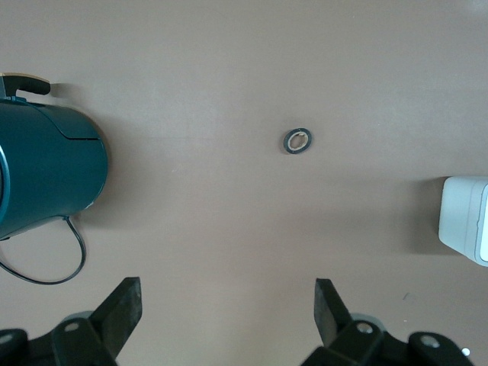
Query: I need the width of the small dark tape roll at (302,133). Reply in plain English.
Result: Measured across, the small dark tape roll at (302,133) comes to 5.6 cm.
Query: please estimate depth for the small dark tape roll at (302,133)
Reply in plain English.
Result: The range from the camera to the small dark tape roll at (302,133) is 59.7 cm.
